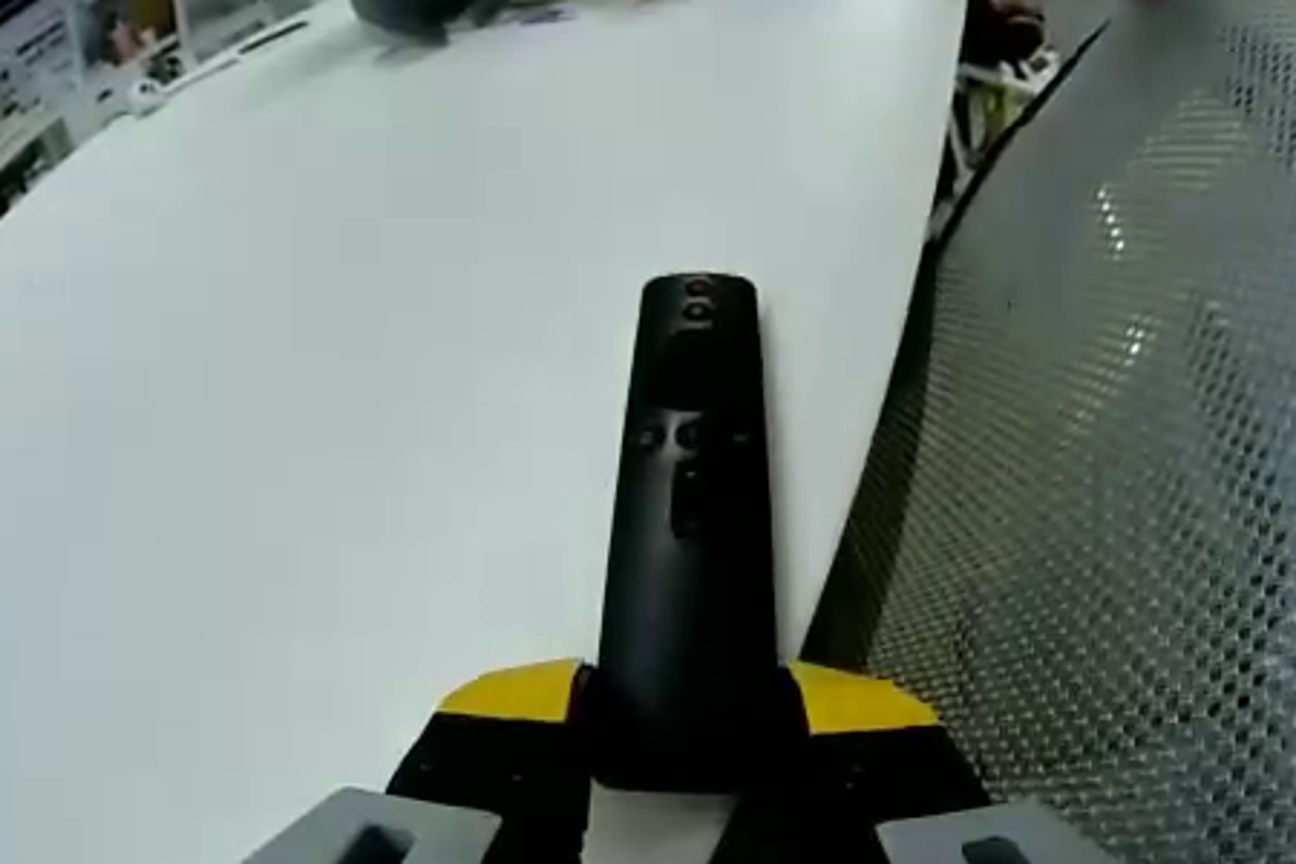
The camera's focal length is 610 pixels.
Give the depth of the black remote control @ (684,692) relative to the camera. 9.9 cm
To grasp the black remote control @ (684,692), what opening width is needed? 3.3 cm
